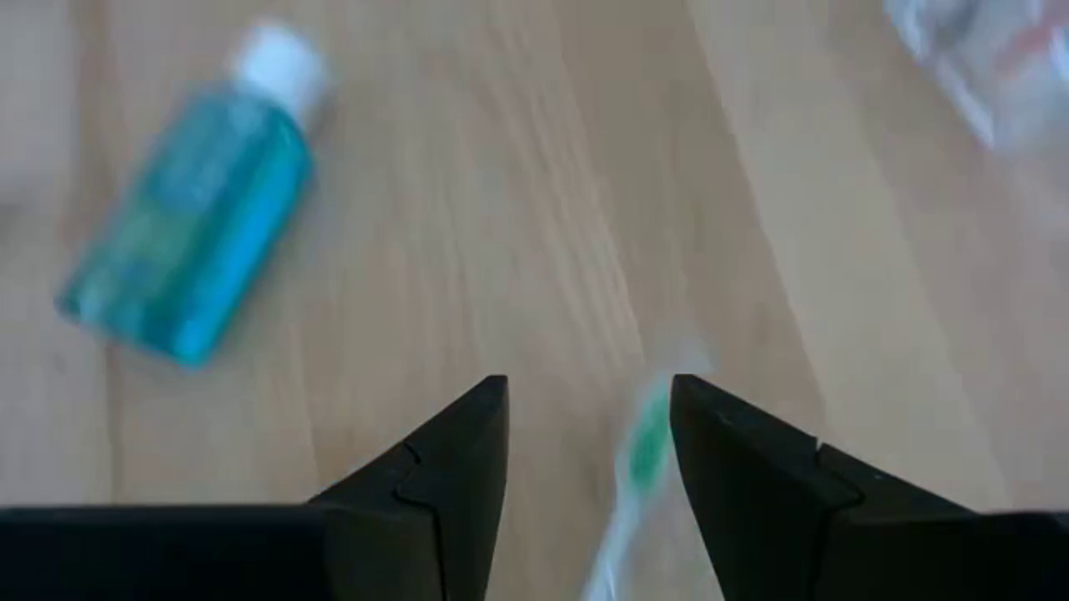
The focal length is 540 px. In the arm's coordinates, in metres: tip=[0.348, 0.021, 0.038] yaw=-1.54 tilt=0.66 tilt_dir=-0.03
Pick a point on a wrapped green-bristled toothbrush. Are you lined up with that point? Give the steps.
Wrapped green-bristled toothbrush: pixel (640, 451)
Where the gripper would land if it went straight down: (567, 415)
Offset right in the picture ≈ 0.020 m
Offset up in the picture ≈ -0.010 m
Picture right, in the arm's axes = (cos(yaw), sin(yaw)) = (cos(-1.54), sin(-1.54)) = (0.031, -1.000)
Picture up, in the arm's axes = (-sin(yaw), cos(yaw)) = (1.000, 0.031)
Move = offset right × picture right + offset up × picture up = 0.020 × (0.031, -1.000) + (-0.010) × (1.000, 0.031) = (-0.009, -0.020) m
New position = tip + move = (0.348, 0.021) + (-0.009, -0.020) = (0.339, 0.001) m
Distance to move = √((-0.009)² + (-0.020)²) = 0.022 m
Lined up (within 0.02 m)? 0.022 ≥ 0.02, so no
